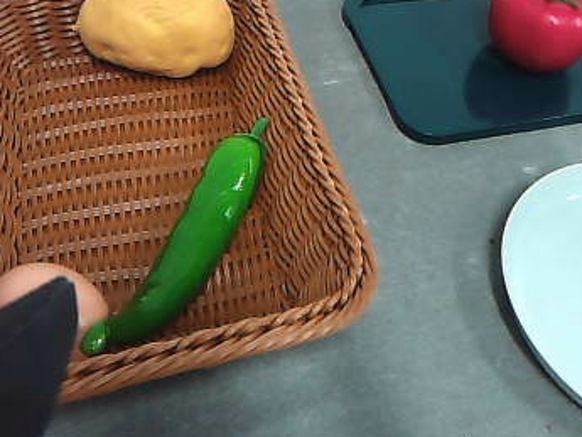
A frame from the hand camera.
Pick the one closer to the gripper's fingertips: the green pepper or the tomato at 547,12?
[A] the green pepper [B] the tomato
A
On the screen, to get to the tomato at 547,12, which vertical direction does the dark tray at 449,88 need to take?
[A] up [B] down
A
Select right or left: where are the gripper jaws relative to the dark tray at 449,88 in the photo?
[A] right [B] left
B
